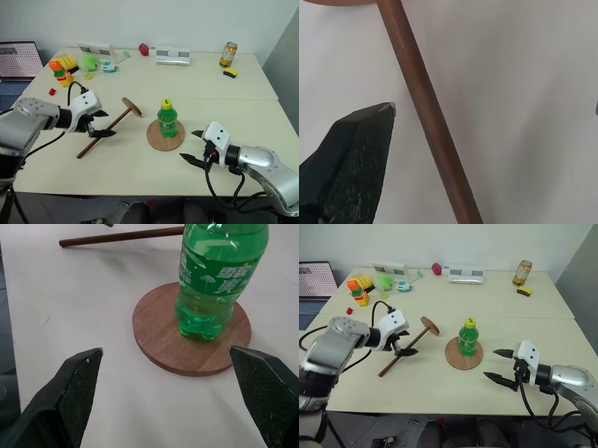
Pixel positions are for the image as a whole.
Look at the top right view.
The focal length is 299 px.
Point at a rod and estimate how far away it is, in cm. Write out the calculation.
Pixel: (421, 98)
Edges: (419, 118), (441, 110)
Size in the image = √((441 - 419)² + (118 - 110)²) = 23 px
Real size ≈ 1.0 cm
Distance from the camera = focal length · real size / size in the image = 299 · 1.0 / 23 = 13.0 cm
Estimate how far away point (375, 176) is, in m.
0.08
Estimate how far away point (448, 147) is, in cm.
13.0
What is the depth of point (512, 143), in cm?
16.4
